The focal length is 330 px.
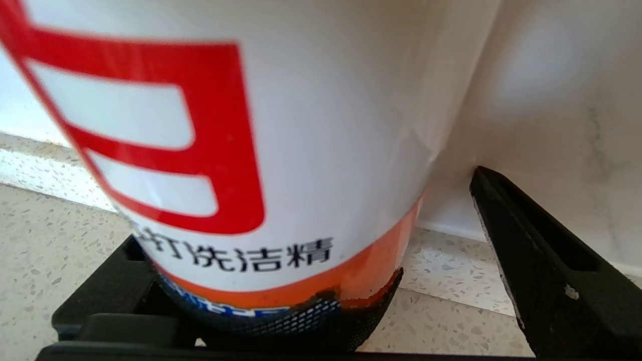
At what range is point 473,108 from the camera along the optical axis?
0.12 metres

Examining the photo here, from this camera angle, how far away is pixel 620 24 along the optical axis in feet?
0.28

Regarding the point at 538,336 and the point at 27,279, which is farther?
the point at 27,279

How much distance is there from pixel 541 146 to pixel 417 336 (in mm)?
103

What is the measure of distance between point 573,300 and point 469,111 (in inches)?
2.74

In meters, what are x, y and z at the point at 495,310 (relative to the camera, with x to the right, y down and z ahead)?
(0.088, 0.064, 0.166)

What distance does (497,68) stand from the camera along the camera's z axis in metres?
0.10

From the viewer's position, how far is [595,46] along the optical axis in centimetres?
9.2

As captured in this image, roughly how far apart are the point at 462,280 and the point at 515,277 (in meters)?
0.08

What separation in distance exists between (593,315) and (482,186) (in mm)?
52

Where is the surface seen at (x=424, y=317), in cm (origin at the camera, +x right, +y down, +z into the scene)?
(5.2, 6.8, 16.6)

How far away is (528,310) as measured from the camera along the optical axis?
0.08 metres

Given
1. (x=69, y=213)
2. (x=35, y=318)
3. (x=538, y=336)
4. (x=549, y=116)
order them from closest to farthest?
1. (x=538, y=336)
2. (x=549, y=116)
3. (x=35, y=318)
4. (x=69, y=213)

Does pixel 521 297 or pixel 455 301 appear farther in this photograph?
pixel 455 301

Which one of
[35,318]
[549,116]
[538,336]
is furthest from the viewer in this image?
[35,318]

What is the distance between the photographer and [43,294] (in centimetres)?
17.8

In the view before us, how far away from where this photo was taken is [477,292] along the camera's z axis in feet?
0.53

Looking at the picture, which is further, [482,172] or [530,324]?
[482,172]

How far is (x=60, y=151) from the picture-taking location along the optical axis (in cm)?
19.5

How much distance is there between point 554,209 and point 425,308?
7.7cm

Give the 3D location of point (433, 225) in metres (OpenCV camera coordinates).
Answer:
(0.054, 0.020, 0.158)

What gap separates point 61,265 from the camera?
0.19 meters

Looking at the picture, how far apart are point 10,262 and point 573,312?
0.875 feet
